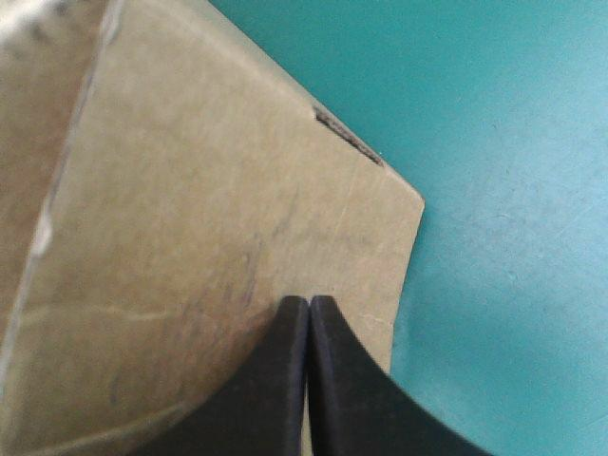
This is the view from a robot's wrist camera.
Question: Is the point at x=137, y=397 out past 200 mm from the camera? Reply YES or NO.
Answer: NO

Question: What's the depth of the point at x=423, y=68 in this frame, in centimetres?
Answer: 25.3 cm, roughly.

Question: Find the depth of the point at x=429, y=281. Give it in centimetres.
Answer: It's 23.5 cm away.

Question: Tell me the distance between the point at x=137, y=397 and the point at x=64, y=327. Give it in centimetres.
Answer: Roughly 2.4 cm in a straight line.

